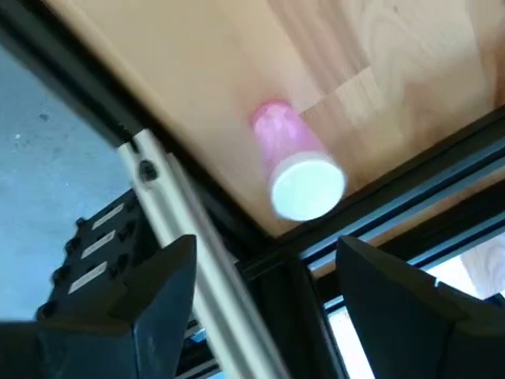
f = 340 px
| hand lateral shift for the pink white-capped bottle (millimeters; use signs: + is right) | +6 |
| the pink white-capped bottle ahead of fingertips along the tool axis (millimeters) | 21 |
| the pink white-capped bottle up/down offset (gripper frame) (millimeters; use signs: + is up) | +24 |
